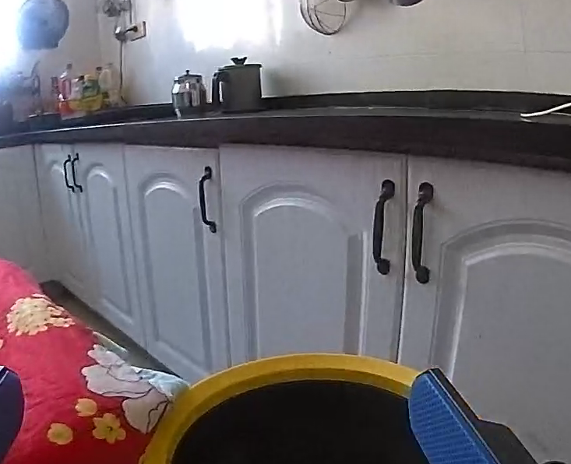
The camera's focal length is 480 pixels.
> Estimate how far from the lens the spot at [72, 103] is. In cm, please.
approx. 195.9 cm
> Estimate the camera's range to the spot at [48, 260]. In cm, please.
approx. 182.2 cm
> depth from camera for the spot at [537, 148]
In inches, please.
approx. 17.5 in
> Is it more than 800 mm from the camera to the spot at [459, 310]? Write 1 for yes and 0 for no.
0
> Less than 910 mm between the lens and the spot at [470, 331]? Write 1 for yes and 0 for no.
1
